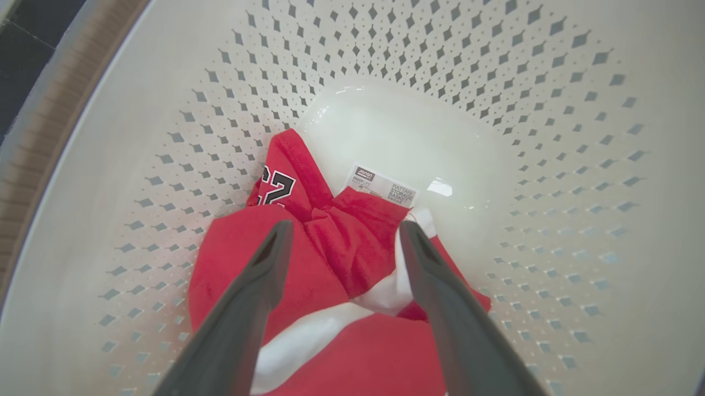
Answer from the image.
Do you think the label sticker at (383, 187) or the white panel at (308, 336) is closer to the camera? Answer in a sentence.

Of the label sticker at (383, 187) and the white panel at (308, 336), the one in front from the camera's view is the white panel.

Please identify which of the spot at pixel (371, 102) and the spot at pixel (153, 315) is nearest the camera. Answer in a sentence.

Of the spot at pixel (371, 102) and the spot at pixel (153, 315), the shallower in depth is the spot at pixel (153, 315).

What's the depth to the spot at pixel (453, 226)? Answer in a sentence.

Seen from the camera, the spot at pixel (453, 226) lies at a depth of 9 in.

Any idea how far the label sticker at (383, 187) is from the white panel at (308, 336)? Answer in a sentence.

Between the label sticker at (383, 187) and the white panel at (308, 336), the distance is 5 in.

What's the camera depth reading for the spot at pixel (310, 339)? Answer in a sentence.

The distance from the camera to the spot at pixel (310, 339) is 6 in.

